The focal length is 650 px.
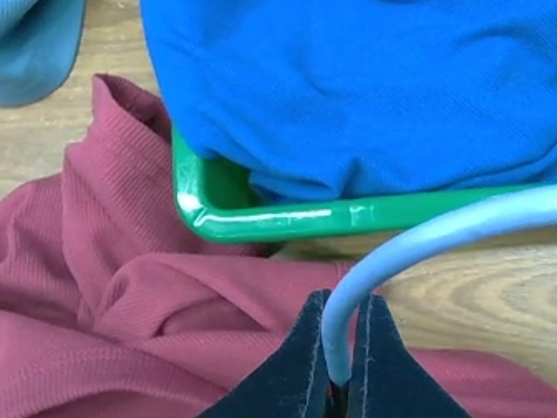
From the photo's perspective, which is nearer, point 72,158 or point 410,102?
point 410,102

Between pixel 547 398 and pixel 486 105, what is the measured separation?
11.2 centimetres

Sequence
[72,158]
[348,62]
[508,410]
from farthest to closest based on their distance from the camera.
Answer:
[72,158] > [348,62] > [508,410]

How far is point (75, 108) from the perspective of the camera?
324mm

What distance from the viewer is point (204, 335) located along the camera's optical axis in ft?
0.803

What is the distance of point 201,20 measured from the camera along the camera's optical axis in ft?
0.797

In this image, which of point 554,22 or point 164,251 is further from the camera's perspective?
point 164,251

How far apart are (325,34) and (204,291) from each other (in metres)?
0.110

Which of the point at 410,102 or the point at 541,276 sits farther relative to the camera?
the point at 541,276

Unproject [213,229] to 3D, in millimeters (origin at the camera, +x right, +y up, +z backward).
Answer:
(-22, -7, -233)

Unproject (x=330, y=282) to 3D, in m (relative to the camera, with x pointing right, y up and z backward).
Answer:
(0.022, -0.030, -0.265)

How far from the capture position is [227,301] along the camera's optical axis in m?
0.259

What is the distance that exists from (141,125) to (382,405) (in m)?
0.198

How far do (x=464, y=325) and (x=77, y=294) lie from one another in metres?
0.162

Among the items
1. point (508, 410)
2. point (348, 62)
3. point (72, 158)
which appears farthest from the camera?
point (72, 158)

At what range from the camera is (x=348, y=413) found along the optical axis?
82 mm

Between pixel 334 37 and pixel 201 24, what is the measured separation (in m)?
0.050

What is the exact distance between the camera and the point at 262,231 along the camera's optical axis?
0.752 ft

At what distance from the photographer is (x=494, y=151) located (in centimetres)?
22.9

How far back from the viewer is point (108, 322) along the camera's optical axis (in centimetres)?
25.5

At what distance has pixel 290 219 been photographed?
22.6 cm

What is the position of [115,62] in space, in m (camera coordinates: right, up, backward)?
(-0.076, 0.069, -0.322)
